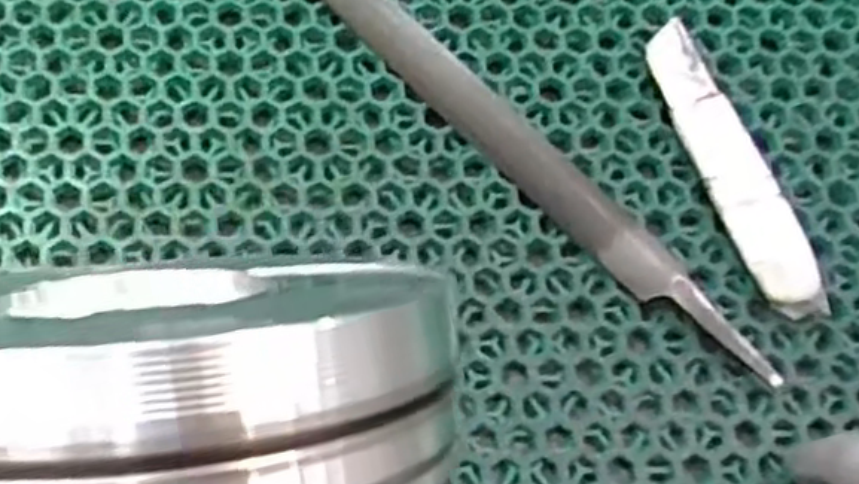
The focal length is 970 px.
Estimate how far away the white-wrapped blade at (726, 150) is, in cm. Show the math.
Endpoints: (657, 30), (815, 315)
Real size: about 11.0 cm
Apparent size = sqrt((815 - 657)^2 + (315 - 30)^2) = 326 px
Depth = focal length * real size / apparent size = 970 * 11.0 / 326 = 32.7 cm
